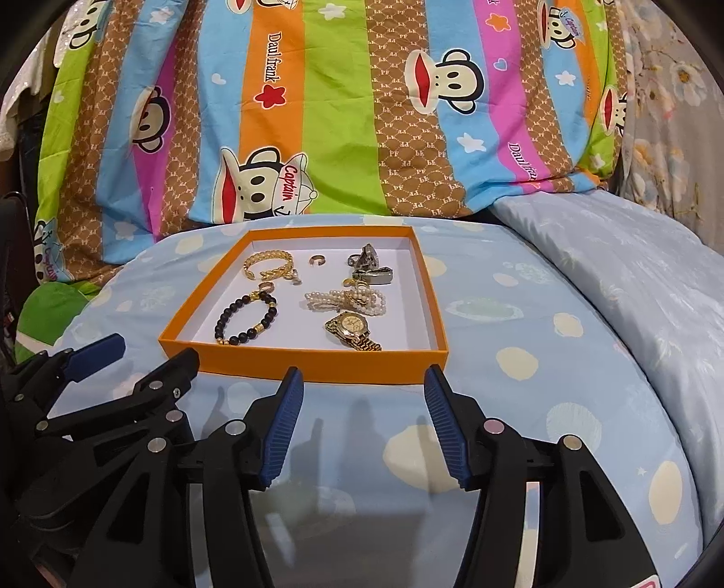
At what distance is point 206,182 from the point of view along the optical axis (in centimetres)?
48.2

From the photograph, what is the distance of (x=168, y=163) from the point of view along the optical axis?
488mm

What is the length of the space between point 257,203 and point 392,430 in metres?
0.463

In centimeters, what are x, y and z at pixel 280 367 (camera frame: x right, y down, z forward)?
(-5.4, 4.1, 17.4)

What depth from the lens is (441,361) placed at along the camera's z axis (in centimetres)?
16.6

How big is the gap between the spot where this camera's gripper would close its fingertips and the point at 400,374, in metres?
0.050

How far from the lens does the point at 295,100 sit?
0.462 meters

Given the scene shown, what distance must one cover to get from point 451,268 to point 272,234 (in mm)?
222

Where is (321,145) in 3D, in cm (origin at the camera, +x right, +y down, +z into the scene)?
(-8.3, -30.8, 47.6)

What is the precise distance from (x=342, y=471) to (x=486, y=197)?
0.482 metres

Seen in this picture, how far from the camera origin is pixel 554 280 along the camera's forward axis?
284mm

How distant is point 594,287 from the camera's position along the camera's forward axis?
23.3 cm

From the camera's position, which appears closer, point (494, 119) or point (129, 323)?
point (129, 323)

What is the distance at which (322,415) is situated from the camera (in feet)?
0.529

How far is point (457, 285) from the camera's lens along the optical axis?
27.6 centimetres

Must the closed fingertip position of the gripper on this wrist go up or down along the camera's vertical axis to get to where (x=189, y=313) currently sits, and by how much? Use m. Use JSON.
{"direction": "up", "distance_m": 0.029}

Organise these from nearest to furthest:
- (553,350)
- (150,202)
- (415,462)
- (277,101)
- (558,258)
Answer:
(415,462) → (553,350) → (558,258) → (277,101) → (150,202)

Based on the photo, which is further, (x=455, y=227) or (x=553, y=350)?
(x=455, y=227)

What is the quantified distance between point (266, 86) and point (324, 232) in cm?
42.1

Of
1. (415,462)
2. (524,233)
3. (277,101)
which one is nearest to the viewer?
(415,462)

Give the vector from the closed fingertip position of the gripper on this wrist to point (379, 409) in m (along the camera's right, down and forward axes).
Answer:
(0.009, 0.028, 0.036)

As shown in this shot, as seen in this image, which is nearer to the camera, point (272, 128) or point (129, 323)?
point (129, 323)

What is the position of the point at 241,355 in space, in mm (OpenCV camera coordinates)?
(-80, 34, 170)

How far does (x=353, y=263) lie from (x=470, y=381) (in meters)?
0.182

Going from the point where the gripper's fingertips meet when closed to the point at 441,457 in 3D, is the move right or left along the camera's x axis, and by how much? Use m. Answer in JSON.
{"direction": "right", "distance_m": 0.042}

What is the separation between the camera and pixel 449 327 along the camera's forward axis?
0.735ft

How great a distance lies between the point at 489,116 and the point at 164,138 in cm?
79.8
